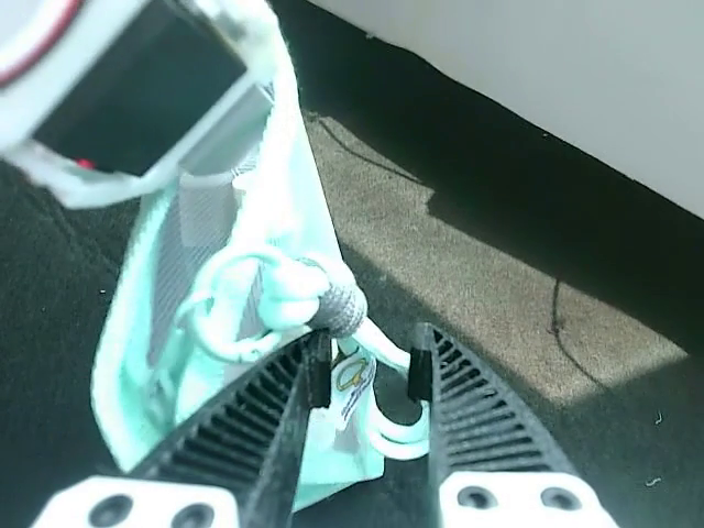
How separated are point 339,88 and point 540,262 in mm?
208

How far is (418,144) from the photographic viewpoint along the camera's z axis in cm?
38.2

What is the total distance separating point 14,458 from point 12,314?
0.279ft

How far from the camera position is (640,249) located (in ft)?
1.140

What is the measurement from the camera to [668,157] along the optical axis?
34.0 cm

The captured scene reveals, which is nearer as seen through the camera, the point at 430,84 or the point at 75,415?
the point at 75,415

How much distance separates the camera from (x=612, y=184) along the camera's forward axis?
1.214 feet

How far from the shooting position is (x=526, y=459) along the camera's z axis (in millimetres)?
87

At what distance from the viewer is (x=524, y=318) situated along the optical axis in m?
0.323

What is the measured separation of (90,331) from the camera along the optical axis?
0.983 ft

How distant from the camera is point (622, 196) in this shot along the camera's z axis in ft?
1.201

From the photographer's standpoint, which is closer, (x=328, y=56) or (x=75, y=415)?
(x=75, y=415)

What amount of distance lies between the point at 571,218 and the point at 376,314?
15.9cm

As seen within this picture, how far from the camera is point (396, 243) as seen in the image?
34.4cm

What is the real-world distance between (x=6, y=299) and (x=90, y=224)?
0.219 ft

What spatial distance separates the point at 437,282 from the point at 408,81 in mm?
178

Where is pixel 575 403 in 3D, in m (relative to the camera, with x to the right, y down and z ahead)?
(0.127, 0.083, 0.299)

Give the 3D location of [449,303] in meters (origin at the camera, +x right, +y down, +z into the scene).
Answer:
(0.056, 0.025, 0.327)

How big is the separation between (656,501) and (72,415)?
0.329 metres

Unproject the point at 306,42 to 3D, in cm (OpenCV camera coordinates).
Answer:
(-4.9, -18.8, 42.2)
